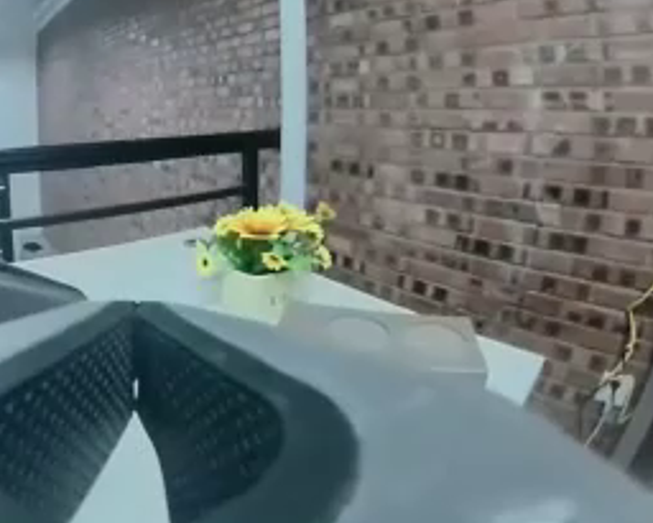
The spot at pixel column 118, row 108 — depth?
8.2 feet
So how far away from us is the spot at pixel column 447, row 54 in this picture?
3.7 feet
between the spot at pixel column 266, row 271 and the spot at pixel column 80, row 67 which is further from camera
The spot at pixel column 80, row 67
Which is closer to where the photo was taken from, the spot at pixel column 406, row 233 or the spot at pixel column 190, row 174?
The spot at pixel column 406, row 233
